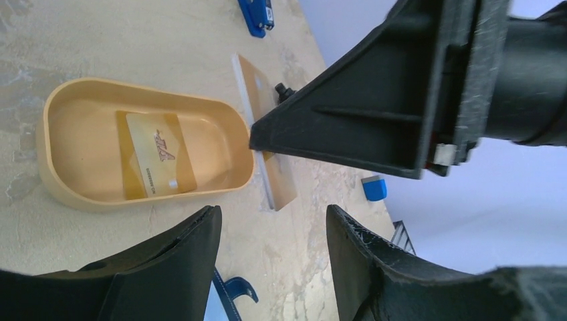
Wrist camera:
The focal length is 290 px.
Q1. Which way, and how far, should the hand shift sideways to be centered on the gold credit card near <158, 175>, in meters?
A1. Left 0.117 meters.

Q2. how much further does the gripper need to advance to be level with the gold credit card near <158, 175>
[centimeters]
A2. 9.7 centimeters.

